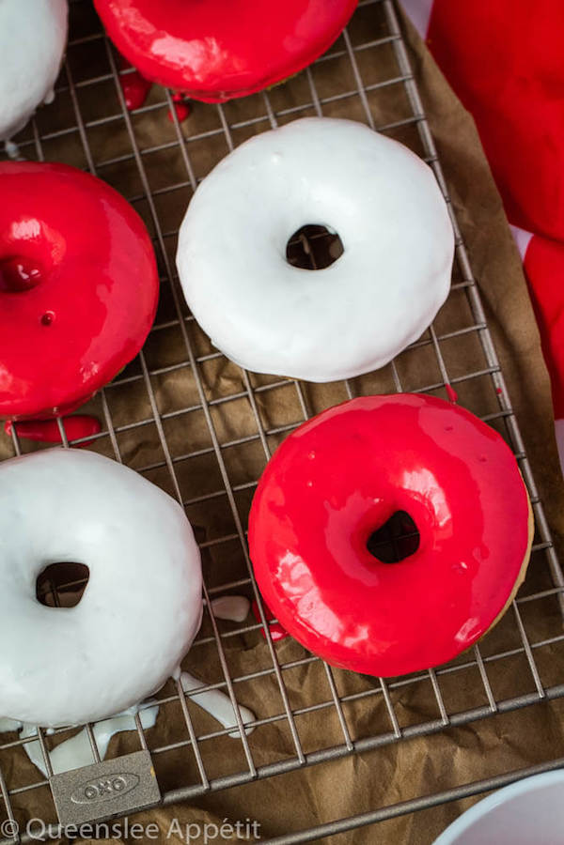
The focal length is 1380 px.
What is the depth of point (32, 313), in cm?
42.2
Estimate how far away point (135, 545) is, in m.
0.420
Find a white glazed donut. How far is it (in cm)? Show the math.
Pixel: (338, 292)
Edges: (184, 294), (446, 207)
Apparent size = sqrt((446 - 184)^2 + (294 - 207)^2) = 276 px
Real size ≈ 8.6 cm
Distance from the camera = focal length * real size / apparent size = 1380 * 8.6 / 276 = 43.0 cm
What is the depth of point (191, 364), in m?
0.460
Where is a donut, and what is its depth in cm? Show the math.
Pixel: (359, 500)
Edges: (283, 624), (500, 438)
Apparent size = sqrt((500 - 283)^2 + (624 - 438)^2) = 286 px
Real size ≈ 8.5 cm
Distance from the camera = focal length * real size / apparent size = 1380 * 8.5 / 286 = 41.0 cm
